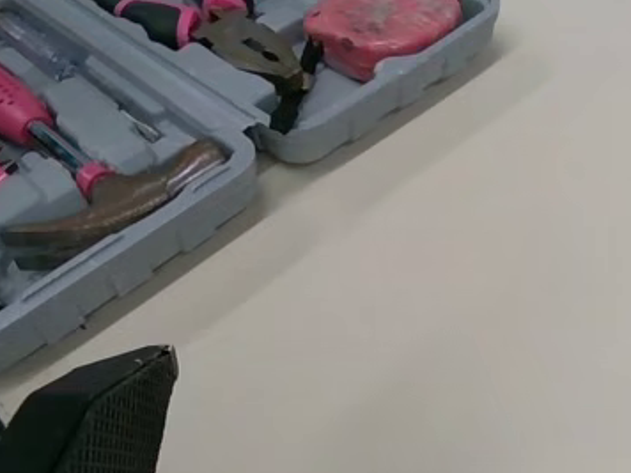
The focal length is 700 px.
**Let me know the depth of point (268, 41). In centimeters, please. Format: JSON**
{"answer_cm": 28.2}

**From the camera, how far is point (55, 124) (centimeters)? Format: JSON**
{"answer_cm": 28.3}

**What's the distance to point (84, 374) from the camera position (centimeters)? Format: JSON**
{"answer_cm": 8.4}

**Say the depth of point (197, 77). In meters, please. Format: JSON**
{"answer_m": 0.271}

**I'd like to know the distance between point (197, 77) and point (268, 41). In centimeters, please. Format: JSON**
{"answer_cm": 3.3}

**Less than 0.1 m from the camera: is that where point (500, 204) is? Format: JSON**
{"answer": false}

